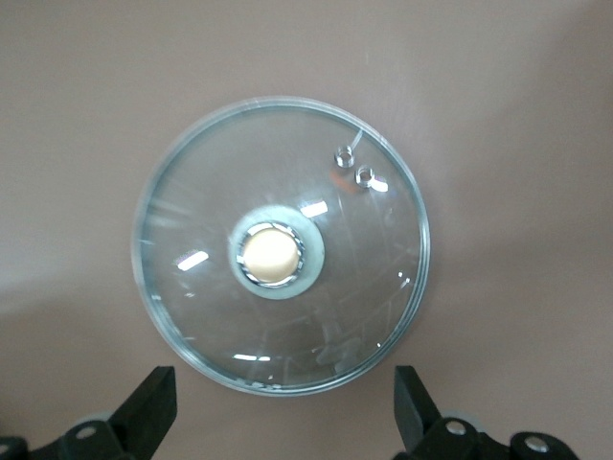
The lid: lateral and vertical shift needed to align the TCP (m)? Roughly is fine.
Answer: About 0.01m left and 0.04m up.
